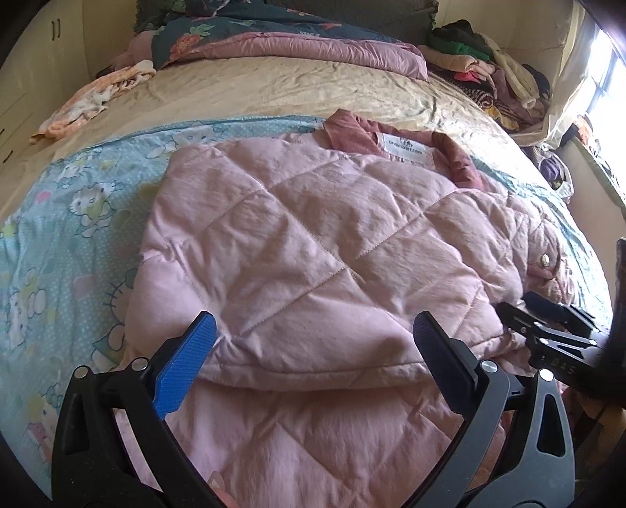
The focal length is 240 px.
I'd like the distance from the camera to the point at x=355, y=347. (in millimetres) Return JSON. -> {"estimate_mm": 102}
Which of the point at x=516, y=290 or the point at x=214, y=150 is the shorter distance from the camera? Return JSON. -> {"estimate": "point at x=516, y=290"}
Estimate, in the real 3D scene, the distance from the point at x=410, y=367 to the point at x=357, y=265. (in millimetres) Return JSON. -> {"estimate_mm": 61}
Tell me how far it is between the point at x=371, y=198 and the point at x=516, y=290. (in millimetres) Return JSON. -> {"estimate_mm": 133}
The point at x=410, y=367 or the point at x=456, y=197, which one's closer? Return JSON. -> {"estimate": "point at x=410, y=367"}
Which one is farther, camera-wise: the point at x=371, y=198 or the point at x=357, y=265? Return JSON. -> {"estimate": "point at x=371, y=198"}
